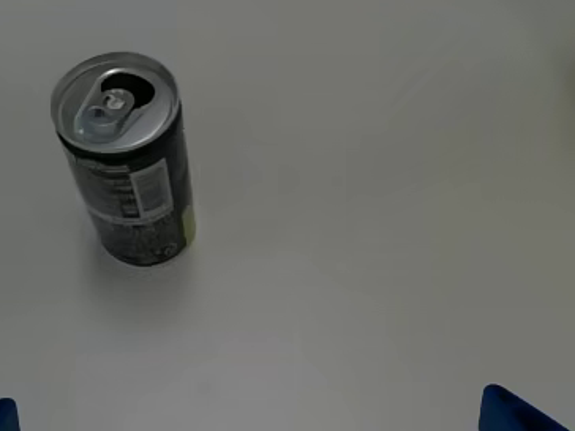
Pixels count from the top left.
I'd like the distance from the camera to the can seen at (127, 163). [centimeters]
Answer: 24.2
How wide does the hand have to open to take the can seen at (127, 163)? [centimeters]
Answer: 4.9
